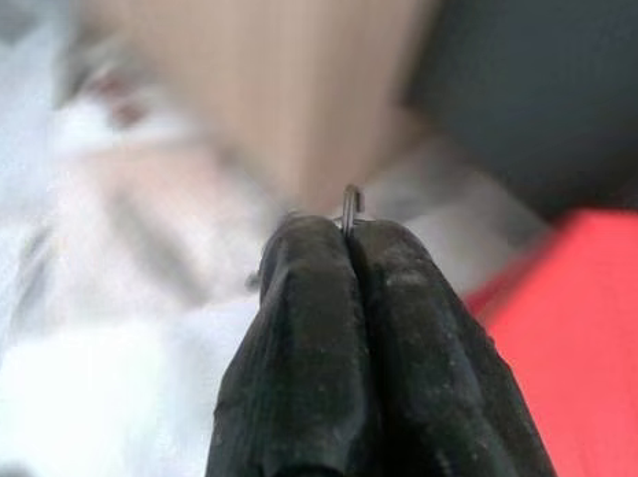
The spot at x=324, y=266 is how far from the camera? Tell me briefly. Approximately 7.1 cm.
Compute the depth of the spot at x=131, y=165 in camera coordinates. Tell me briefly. Somewhere near 90.0 cm.
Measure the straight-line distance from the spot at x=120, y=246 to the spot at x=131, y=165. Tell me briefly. Approximately 14.6 cm.
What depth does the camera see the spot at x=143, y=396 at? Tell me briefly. About 73.6 cm from the camera.
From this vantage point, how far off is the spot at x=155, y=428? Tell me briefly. It's 71.7 cm away.
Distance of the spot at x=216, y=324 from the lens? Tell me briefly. Around 79.5 cm.
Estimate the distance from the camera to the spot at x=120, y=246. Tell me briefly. Approximately 83.5 cm.
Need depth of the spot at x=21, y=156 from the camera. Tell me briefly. Around 89.0 cm.
